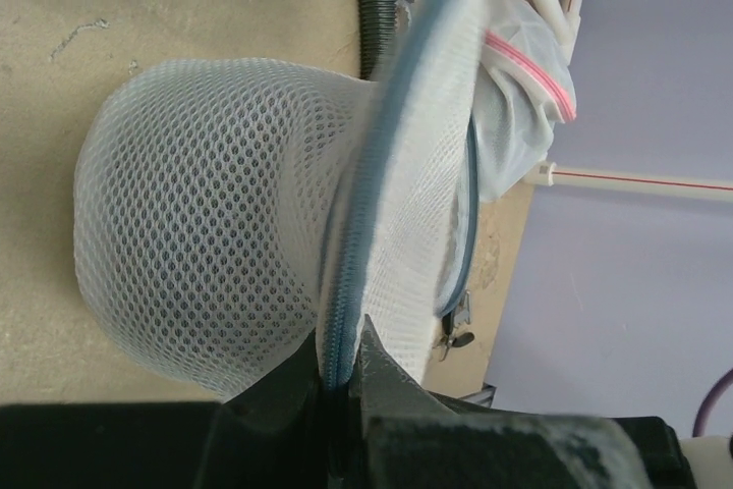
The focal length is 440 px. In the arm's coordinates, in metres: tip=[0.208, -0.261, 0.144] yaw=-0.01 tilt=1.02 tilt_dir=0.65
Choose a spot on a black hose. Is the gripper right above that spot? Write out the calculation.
Black hose: pixel (374, 45)
Spot straight below the gripper: (148, 250)
Error right in the picture ≈ 0.169 m
Error up in the picture ≈ 0.118 m
Picture right, in the arm's axes = (cos(yaw), sin(yaw)) = (cos(-0.01), sin(-0.01)) = (1.000, -0.010)
Picture up, in the arm's axes = (-sin(yaw), cos(yaw)) = (0.010, 1.000)
Move = error right · picture right + error up · picture up = 0.169 · (1.000, -0.010) + 0.118 · (0.010, 1.000) = (0.170, 0.116) m
Target = tip + move = (0.208, -0.261) + (0.170, 0.116) = (0.378, -0.145) m
Distance to move = √(0.170² + 0.116²) = 0.206 m
Lined up (within 0.02 m)? 0.206 ≥ 0.02, so no
